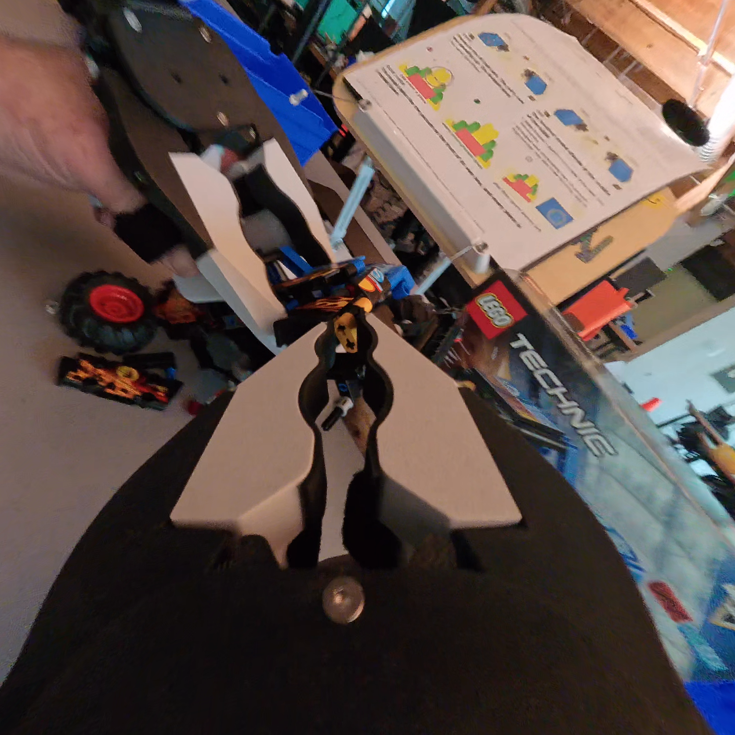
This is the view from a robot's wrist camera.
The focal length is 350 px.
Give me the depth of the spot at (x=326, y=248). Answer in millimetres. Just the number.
211
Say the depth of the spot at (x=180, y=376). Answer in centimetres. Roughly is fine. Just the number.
25
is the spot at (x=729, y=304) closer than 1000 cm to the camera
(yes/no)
Yes.
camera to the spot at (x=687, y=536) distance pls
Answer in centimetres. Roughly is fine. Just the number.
21
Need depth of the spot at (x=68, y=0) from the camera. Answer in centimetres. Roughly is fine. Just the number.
13
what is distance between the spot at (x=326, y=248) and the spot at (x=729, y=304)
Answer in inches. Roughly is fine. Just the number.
278
